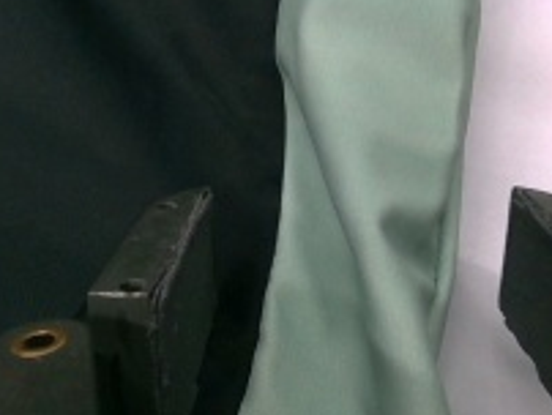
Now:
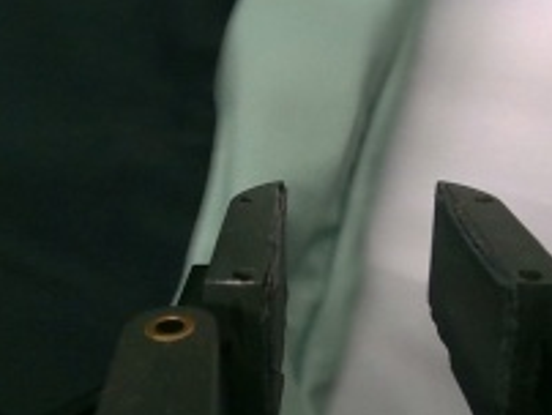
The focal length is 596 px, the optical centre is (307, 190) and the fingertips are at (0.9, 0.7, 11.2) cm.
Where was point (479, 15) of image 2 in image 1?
[528, 4]
